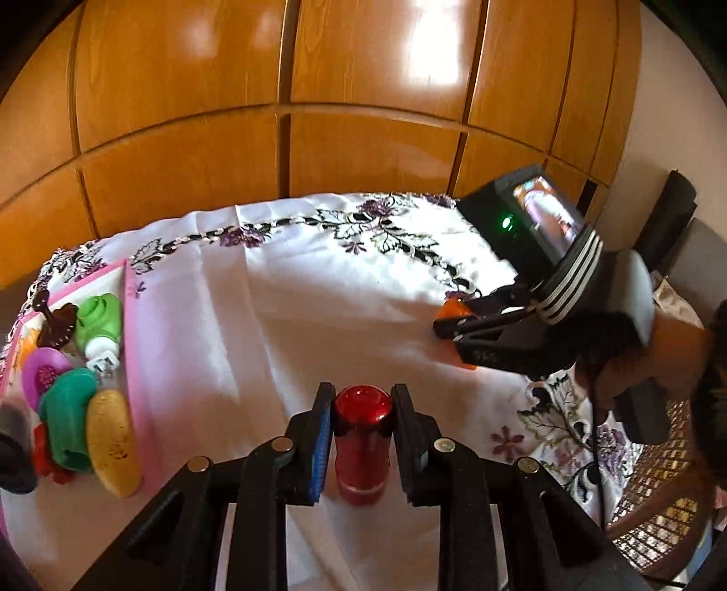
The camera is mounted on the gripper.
### does the red cylinder at (362, 448) sit closer to the lens than the spot at pixel (487, 427) does
(Y/N)
Y

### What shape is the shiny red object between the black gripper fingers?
Roughly cylindrical

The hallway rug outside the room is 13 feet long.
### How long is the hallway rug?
The hallway rug is 13 feet long.

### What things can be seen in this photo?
White floral cloth, red cylinder, pink-edged tray of colourful items, black grippers, handheld device with screen, wood panels, woven chair

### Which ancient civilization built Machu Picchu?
Machu Picchu was built by the Inca civilization.

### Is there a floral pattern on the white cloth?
Yes, there is

